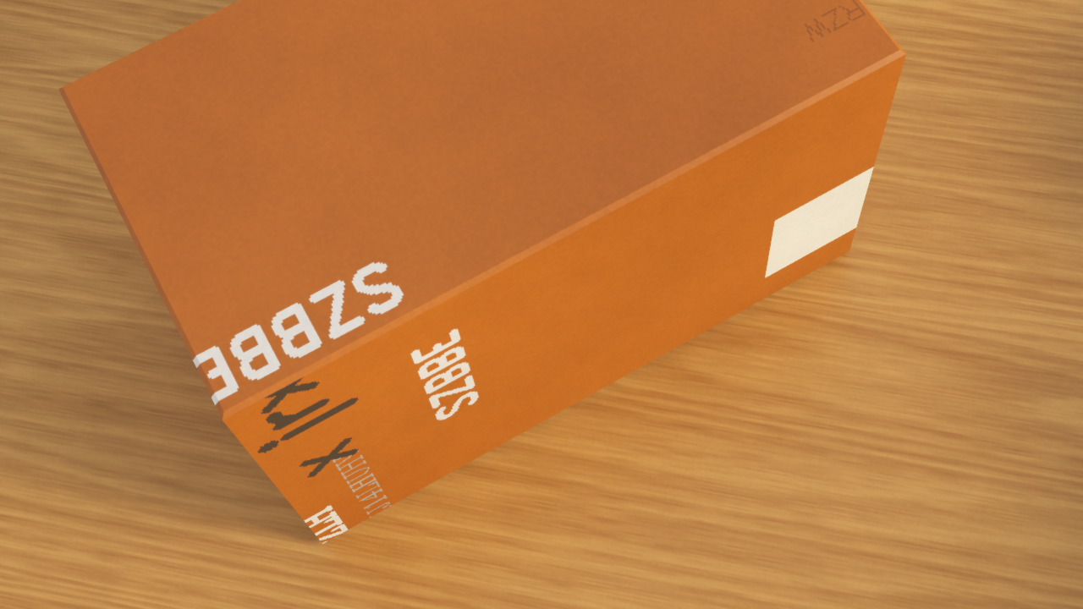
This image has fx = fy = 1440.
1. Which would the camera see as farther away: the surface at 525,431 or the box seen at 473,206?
the surface at 525,431
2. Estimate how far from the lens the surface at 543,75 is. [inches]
9.0in
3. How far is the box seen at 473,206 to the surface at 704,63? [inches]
1.7in
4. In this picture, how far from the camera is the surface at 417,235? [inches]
8.6in
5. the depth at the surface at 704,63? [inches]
8.9in
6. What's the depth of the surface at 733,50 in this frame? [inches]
8.9in
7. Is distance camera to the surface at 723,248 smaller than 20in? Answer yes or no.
yes
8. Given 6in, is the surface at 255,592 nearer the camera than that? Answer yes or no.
no
